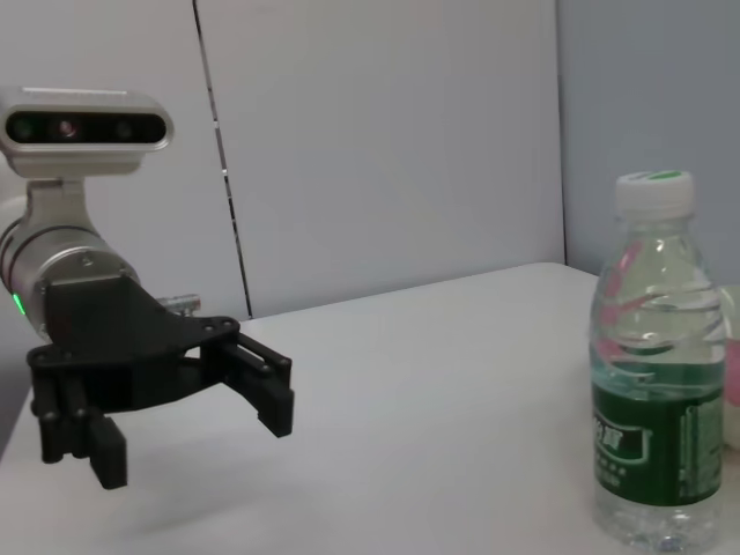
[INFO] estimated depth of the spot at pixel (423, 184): 0.809 m.
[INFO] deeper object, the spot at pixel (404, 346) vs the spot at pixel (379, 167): The spot at pixel (379, 167).
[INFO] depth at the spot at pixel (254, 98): 0.738 m.
